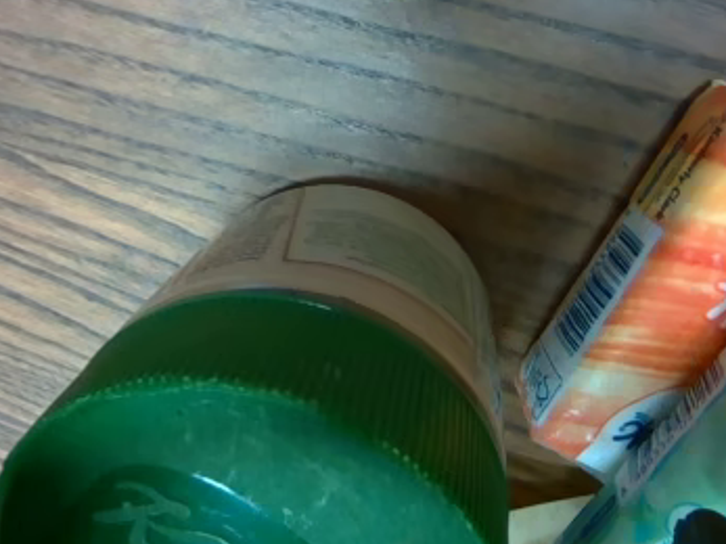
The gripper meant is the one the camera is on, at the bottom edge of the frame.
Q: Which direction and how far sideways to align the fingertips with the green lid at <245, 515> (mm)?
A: Left: 11 mm
